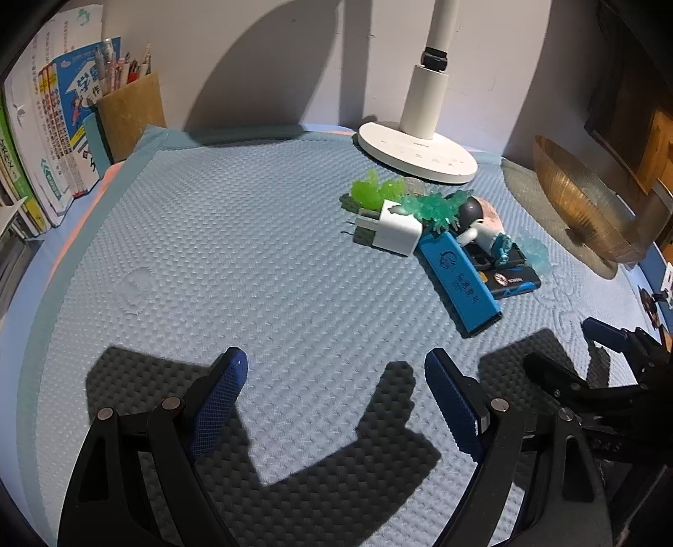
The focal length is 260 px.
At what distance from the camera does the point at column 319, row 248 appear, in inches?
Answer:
Looks like 7 inches.
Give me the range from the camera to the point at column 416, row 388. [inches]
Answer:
I'd estimate 5 inches.
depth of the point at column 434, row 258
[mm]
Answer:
165 millimeters or so.
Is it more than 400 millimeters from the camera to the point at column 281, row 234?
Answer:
nope
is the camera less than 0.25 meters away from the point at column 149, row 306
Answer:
yep
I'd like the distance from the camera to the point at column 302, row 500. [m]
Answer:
That's 0.08 meters.
